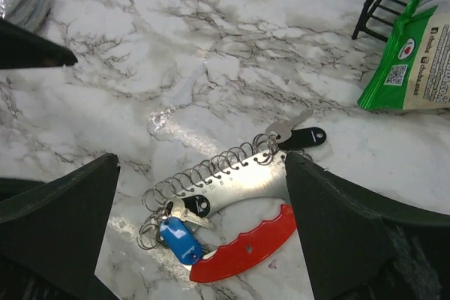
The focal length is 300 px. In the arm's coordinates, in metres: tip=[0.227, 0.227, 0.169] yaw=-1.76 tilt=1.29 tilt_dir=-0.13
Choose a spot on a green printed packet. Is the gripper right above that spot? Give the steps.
Green printed packet: at (410, 79)
Going straight down, the gripper lands at: (238, 203)
Offset right in the image ~ 0.156 m
Offset up in the image ~ 0.087 m
Image right, in the arm's axes = (cos(yaw), sin(yaw)) = (cos(-1.76), sin(-1.76)) = (-0.188, -0.982)
Image up, in the arm's axes = (-sin(yaw), cos(yaw)) = (0.982, -0.188)
Move = offset right * image right + offset up * image up = 0.156 * (-0.188, -0.982) + 0.087 * (0.982, -0.188) = (0.056, -0.170) m
Target = tip + move = (0.227, 0.227) + (0.056, -0.170) = (0.283, 0.057) m
Length of the move = sqrt(0.056**2 + (-0.170)**2) = 0.179 m
Lined up (within 0.02 m)? 0.179 >= 0.02, so no
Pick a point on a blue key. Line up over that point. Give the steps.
Blue key: at (178, 238)
Going straight down, the gripper lands at: (238, 203)
Offset right in the image ~ -0.055 m
Offset up in the image ~ -0.031 m
Image right, in the arm's axes = (cos(yaw), sin(yaw)) = (cos(-1.76), sin(-1.76)) = (-0.188, -0.982)
Image up, in the arm's axes = (-sin(yaw), cos(yaw)) = (0.982, -0.188)
Move = offset right * image right + offset up * image up = -0.055 * (-0.188, -0.982) + (-0.031) * (0.982, -0.188) = (-0.020, 0.060) m
Target = tip + move = (0.227, 0.227) + (-0.020, 0.060) = (0.207, 0.287) m
Length of the move = sqrt((-0.020)**2 + 0.060**2) = 0.063 m
Lined up already (within 0.02 m)? 0.063 >= 0.02, so no
